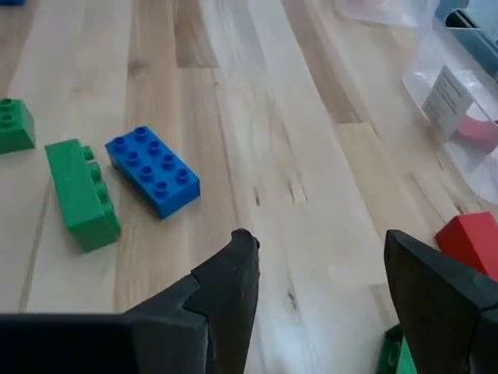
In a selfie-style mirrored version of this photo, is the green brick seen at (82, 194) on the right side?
Yes
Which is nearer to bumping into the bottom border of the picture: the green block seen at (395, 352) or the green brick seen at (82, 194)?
The green block
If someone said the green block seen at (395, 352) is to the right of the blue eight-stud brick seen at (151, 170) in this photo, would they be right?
Yes
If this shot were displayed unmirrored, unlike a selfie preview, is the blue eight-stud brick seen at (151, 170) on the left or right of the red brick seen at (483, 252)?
Left
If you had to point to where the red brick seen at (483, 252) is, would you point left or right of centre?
Right
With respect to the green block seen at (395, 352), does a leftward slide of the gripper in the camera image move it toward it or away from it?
Away from it
